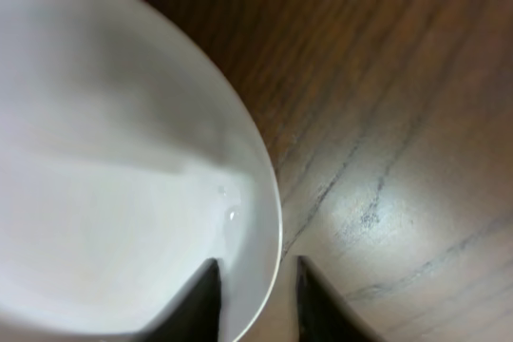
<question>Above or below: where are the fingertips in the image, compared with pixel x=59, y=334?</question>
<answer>above</answer>
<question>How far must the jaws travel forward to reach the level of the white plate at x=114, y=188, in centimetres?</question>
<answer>4cm</answer>
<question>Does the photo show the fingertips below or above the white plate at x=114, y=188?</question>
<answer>below</answer>
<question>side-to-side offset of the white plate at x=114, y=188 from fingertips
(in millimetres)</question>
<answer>left 56mm</answer>
